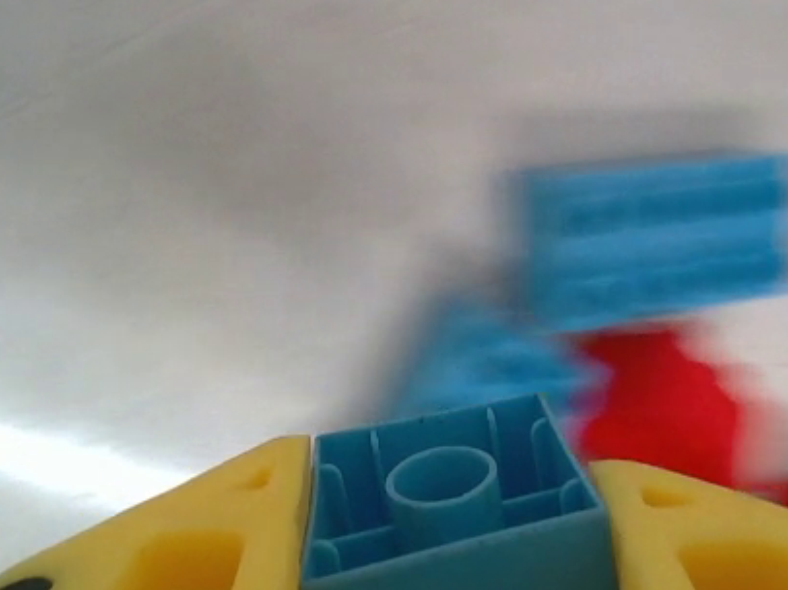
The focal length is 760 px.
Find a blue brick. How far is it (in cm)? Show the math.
Position in the image: (460, 554)
Edges: (307, 533), (608, 533)
Size in the image = 608 - 307 = 301 px
Real size: about 2.8 cm
Depth = focal length * real size / size in the image = 760 * 2.8 / 301 = 7.1 cm
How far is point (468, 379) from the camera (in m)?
0.147
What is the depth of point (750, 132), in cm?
18.6
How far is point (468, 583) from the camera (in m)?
0.073
